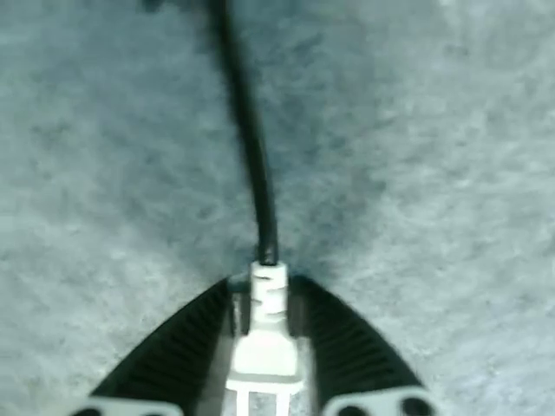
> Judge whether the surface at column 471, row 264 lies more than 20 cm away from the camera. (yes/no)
No
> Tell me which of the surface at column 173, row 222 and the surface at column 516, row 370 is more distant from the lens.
surface at column 516, row 370
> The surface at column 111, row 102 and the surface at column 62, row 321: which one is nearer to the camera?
surface at column 111, row 102
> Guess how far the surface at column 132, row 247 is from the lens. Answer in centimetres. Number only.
12.0
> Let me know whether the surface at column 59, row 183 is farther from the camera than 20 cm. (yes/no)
No
